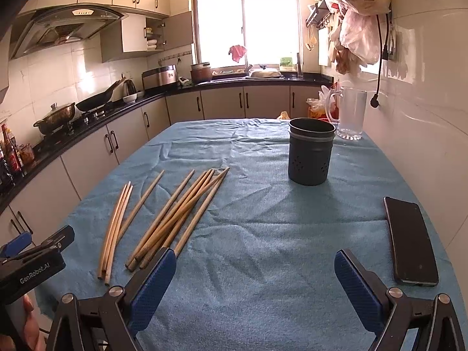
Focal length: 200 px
How wide is the dark utensil holder at column 310, row 154, for grasping purposes? A rough figure will do.

The breadth of the dark utensil holder at column 310, row 154 is about 7 cm.

How far off is the black phone at column 412, row 241 from whoever took this picture? A rough figure will do.

The black phone at column 412, row 241 appears at a camera distance of 21 cm.

Ranking the blue cloth at column 259, row 260 and the dark utensil holder at column 310, row 154 by distance from the camera, which comes out farther?

Looking at the blue cloth at column 259, row 260 and the dark utensil holder at column 310, row 154, the one further back is the dark utensil holder.

